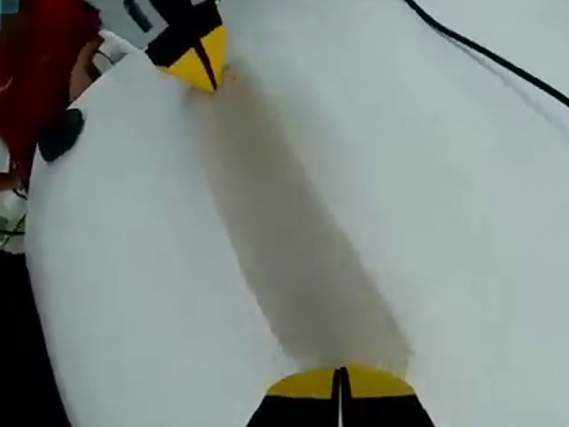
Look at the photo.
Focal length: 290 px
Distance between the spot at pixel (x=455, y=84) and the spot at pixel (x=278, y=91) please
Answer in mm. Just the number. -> 141
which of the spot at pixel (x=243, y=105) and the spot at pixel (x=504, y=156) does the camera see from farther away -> spot at pixel (x=243, y=105)
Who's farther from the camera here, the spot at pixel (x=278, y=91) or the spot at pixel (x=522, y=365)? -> spot at pixel (x=278, y=91)
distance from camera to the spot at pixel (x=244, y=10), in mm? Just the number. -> 281
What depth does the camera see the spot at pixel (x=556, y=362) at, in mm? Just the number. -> 100
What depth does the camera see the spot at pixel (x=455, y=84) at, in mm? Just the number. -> 180
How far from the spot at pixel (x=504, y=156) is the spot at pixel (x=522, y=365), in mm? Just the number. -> 141
